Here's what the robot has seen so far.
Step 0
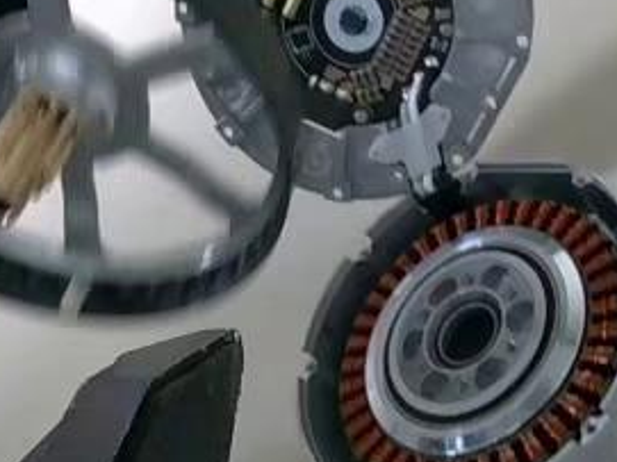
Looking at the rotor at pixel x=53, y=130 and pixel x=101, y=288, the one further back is pixel x=101, y=288.
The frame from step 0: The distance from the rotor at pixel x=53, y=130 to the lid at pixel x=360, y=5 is 99 millimeters.
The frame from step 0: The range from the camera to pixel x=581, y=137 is 234 millimeters.
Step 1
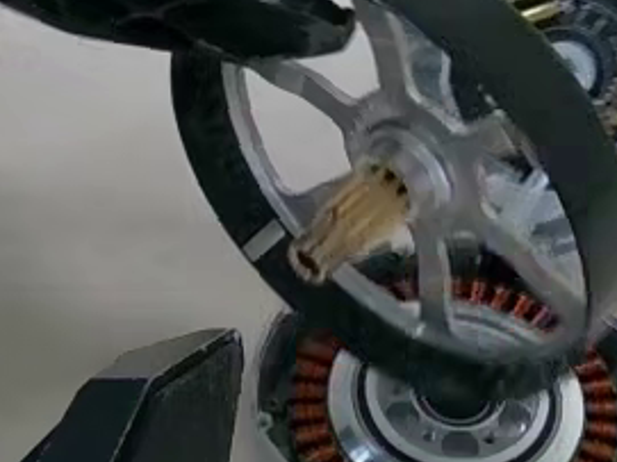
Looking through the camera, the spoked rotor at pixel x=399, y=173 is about 138 millimeters away.
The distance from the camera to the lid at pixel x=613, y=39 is 211 millimeters.
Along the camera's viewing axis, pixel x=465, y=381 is 171 millimeters out.
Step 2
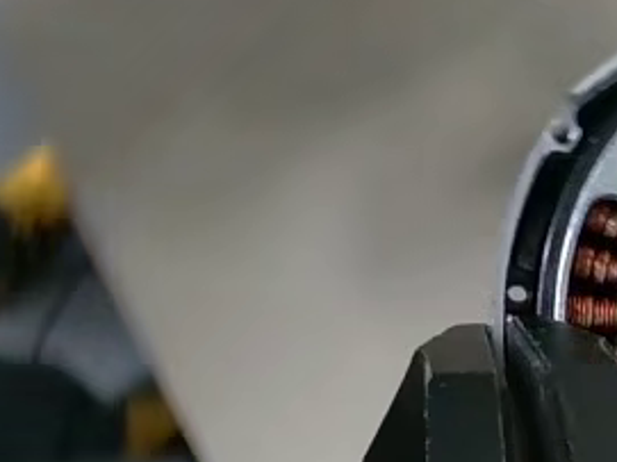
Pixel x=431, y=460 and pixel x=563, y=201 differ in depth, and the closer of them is pixel x=431, y=460.
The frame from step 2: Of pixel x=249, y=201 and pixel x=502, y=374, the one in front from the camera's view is pixel x=502, y=374.
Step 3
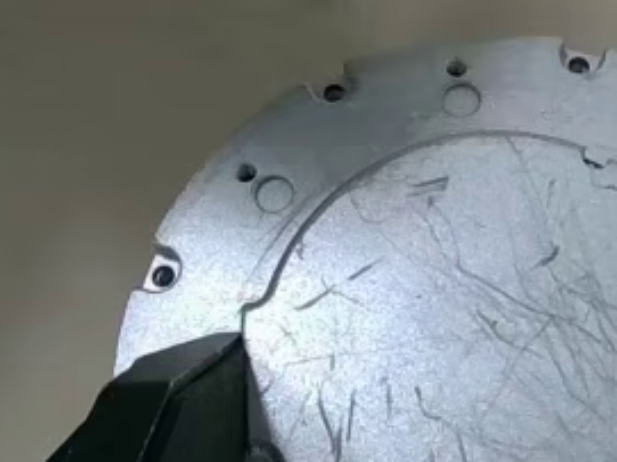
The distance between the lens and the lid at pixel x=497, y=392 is 93 millimeters.
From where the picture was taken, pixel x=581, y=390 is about 92 millimeters away.
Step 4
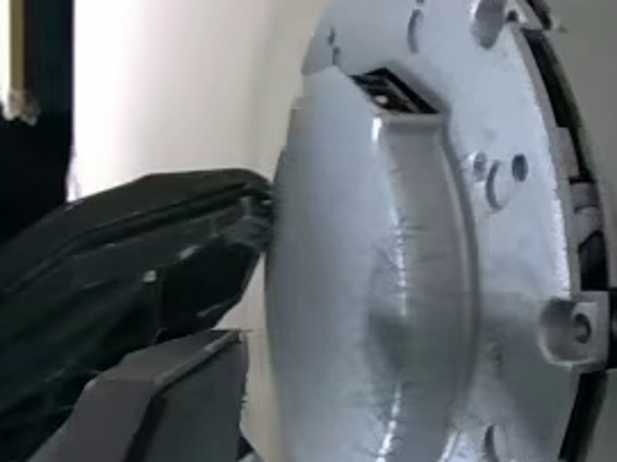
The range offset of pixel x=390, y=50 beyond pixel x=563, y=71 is 27 millimeters.
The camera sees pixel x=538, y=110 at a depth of 81 millimeters.
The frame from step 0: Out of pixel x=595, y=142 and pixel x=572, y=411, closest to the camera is pixel x=572, y=411.
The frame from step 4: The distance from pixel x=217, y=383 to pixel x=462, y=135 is 38 millimeters.
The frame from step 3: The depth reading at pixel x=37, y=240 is 146 millimeters.
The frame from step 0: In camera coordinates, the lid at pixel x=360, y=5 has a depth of 223 millimeters.
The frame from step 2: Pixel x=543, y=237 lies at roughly 100 millimeters from the camera.
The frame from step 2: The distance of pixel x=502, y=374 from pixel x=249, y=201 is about 87 millimeters.
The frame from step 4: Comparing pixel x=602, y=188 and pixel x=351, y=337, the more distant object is pixel x=351, y=337.
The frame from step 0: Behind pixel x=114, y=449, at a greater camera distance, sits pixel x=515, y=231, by 133 millimeters.
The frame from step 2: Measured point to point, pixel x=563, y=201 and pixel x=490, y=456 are 38 millimeters apart.
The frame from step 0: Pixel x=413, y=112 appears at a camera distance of 222 millimeters.
